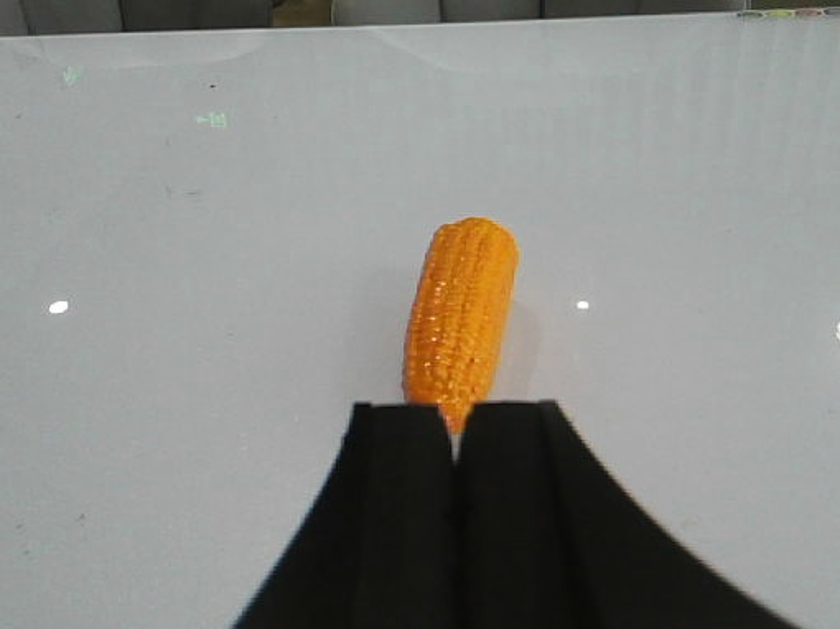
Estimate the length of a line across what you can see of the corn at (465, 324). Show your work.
True span ≈ 4.2 cm
Endpoints: (411, 313), (502, 332)
Span in pixels = √((502 - 411)² + (332 - 313)²) = 93 px
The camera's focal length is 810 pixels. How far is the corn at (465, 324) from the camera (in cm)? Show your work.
Depth = focal length · true span / span in pixels = 810 · 4.2 / 93 = 36.6 cm
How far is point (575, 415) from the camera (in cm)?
35.2
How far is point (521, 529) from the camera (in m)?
0.087
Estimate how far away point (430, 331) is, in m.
0.345
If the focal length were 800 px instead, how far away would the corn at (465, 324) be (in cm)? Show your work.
Depth = focal length · true span / span in pixels = 800 · 4.2 / 93 = 36.1 cm
